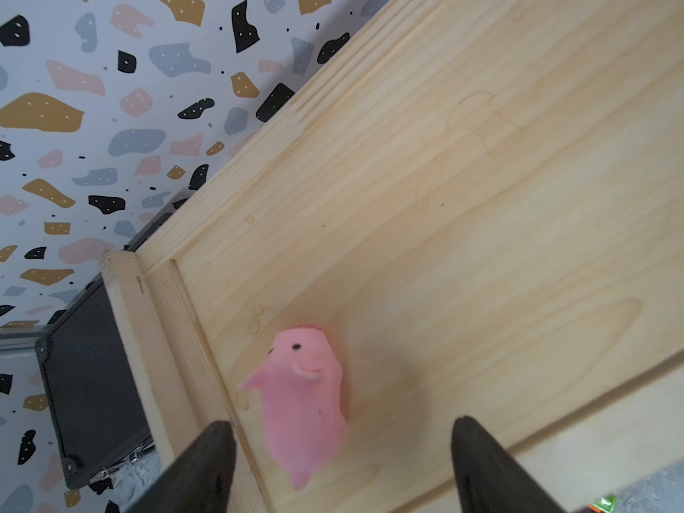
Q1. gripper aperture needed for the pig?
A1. Something like 0.032 m.

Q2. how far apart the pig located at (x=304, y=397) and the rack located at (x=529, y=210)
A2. It comes to 0.103 m.

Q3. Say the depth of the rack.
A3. 0.114 m, roughly.

